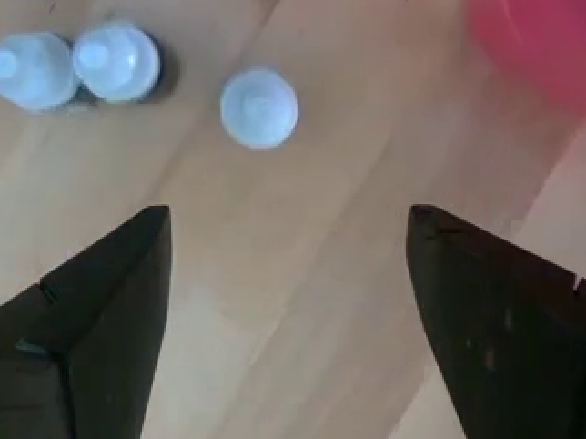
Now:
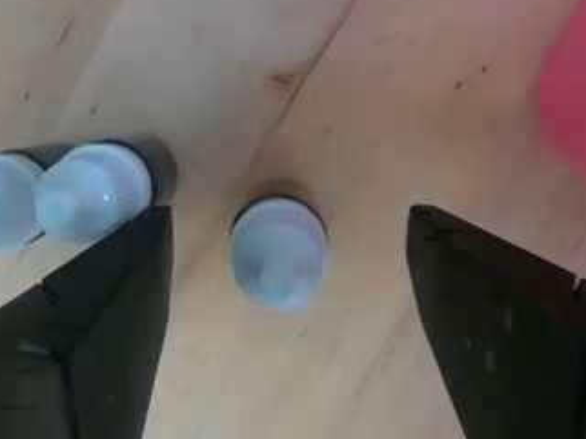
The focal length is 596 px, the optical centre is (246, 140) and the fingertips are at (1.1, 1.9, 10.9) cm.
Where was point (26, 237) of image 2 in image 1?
[67, 91]
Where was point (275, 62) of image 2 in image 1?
out of view
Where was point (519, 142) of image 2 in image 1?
[455, 45]
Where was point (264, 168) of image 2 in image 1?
[250, 62]
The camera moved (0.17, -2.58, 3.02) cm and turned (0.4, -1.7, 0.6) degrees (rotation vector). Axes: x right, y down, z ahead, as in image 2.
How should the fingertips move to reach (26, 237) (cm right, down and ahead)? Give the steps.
Match in image 1: (67, 91)
Lens distortion: small
With the camera's turn undone = (67, 91) rotated by (-0.4, 1.7, -0.6) degrees = (86, 97)
Parallax in y = 97 - 237 = -140 px
Pixels from centre = 97 - 140 = -43 px
Depth = (focal length * move down - pixels from centre * move ahead) / parallax = (596 * (-2.58) - (-43) * 3.02) / (-140) = (-1537.68 - (-129.86)) / (-140) = -1407.82 / (-140) = 10.1 cm
Right of the camera = (x - centre x) * depth / focal length = (26 - 246) * 10.1 / 596 = -3.7 cm
Down from the camera = (y - centre y) * depth / focal length = (237 - 140) * 10.1 / 596 = 1.6 cm
Offset = (right, down, depth) - fingertips = (-3.7, 1.6, 10.1) - (1.1, 1.9, 10.9) = (-4.8, -0.3, -0.8) cm
Would closing now pinch that exact spot? maybe
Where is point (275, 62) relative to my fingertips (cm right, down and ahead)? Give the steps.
Match in image 1: out of view, so can't triangulate
Depth by eye: about 13.2 cm
Right of the camera = (x - centre x) * depth / focal length = (275 - 246) * 13.2 / 596 = 0.6 cm
Down from the camera = (y - centre y) * depth / focal length = (62 - 140) * 13.2 / 596 = -1.7 cm
Offset = (right, down, depth) - fingertips = (0.6, -1.7, 13.2) - (1.1, 1.9, 10.9) = (-0.5, -3.6, 2.3) cm
Would closing now pinch that exact spot? no
